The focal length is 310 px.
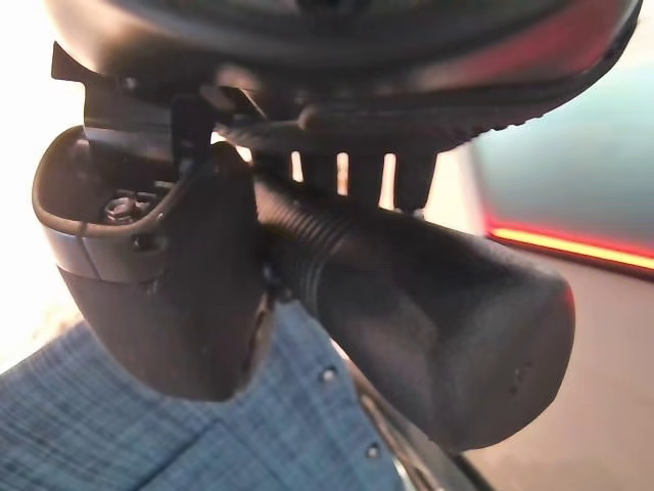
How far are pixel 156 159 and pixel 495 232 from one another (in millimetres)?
1444

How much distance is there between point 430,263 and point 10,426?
6.21 inches

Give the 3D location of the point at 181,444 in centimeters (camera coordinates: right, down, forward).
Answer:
(-7.0, 9.1, 14.8)

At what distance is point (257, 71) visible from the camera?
4.7 cm

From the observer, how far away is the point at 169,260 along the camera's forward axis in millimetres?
61

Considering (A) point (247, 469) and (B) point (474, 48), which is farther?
(A) point (247, 469)

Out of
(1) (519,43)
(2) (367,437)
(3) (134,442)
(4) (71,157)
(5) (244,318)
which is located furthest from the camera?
(2) (367,437)

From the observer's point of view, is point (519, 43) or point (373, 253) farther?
point (373, 253)

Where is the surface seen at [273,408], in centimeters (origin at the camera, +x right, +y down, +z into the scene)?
(-3.0, 8.7, 17.6)

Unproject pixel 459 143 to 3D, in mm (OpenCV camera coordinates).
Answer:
(31, -26, 72)

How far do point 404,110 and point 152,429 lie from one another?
159mm

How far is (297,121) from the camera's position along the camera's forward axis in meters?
0.063

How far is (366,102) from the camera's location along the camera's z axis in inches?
2.05

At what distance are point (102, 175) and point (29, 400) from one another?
10.4 cm

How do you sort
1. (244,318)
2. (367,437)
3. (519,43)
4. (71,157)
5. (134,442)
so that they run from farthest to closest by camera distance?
(367,437) > (134,442) > (244,318) > (71,157) > (519,43)

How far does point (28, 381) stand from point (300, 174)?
122 millimetres

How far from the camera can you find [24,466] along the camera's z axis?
4.63 inches

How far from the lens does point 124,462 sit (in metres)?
0.133

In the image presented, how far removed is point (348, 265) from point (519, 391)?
42 mm

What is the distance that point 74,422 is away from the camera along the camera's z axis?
118mm

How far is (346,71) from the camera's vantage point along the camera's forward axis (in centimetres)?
4.6

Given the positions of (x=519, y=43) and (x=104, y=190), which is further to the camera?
(x=104, y=190)

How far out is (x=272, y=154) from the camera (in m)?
0.099
